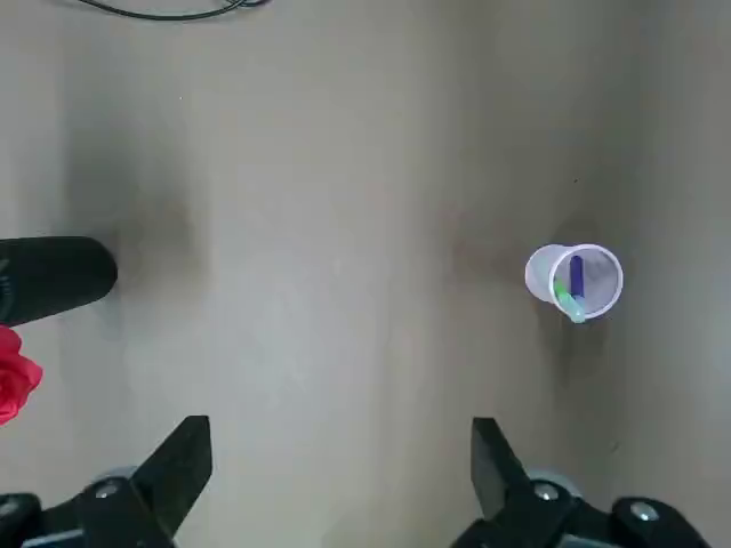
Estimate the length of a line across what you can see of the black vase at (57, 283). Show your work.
Real size ≈ 9.2 cm
Edge pixels: (55, 236), (59, 312)
Size in pixels = √((59 - 55)² + (312 - 236)²) = 76 px
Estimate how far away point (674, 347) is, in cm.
64.1
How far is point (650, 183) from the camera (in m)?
0.612
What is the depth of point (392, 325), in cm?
63.6
